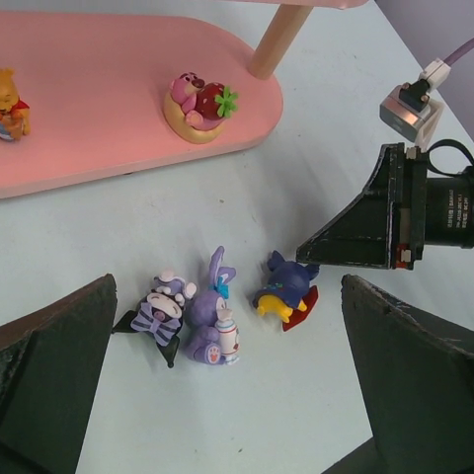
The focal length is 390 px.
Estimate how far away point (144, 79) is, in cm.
36.6
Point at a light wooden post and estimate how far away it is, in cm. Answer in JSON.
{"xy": [290, 17], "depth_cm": 38.0}
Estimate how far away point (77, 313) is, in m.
0.114
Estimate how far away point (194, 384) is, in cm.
28.9
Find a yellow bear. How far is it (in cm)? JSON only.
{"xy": [1, 106], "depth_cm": 25.9}
